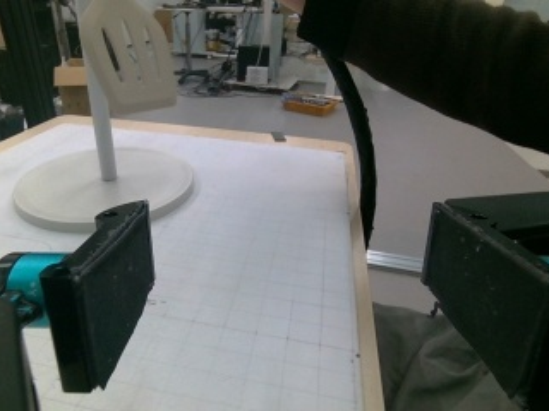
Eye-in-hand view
**Question:** Looking at this photo, would you say the surface at column 285, row 190 is nearer to the camera than the surface at column 251, row 271?
**Answer:** no

**Question:** How far back from the lens is the surface at column 100, row 178? Measure in millimetres. Digits only.
**Answer:** 445

**Question:** If you measured from the camera, would the surface at column 287, row 52 or the surface at column 117, row 165 be closer?
**Answer:** surface at column 117, row 165

**Question:** is the surface at column 38, row 86 further away than 2000 mm from cam
**Answer:** no

**Question:** Estimate how far the surface at column 285, row 190 lies from the surface at column 287, row 52 in the physical scene. Measure in millimetres. Digits only.
**Answer:** 3427

**Question:** Looking at this photo, what's the depth of the surface at column 265, row 71? Measure in millimetres. Digits only.
**Answer:** 3382

**Question:** How far do you reckon the surface at column 265, row 71 is from the surface at column 117, row 165? Measure in millimetres. Digits only.
**Answer:** 3132

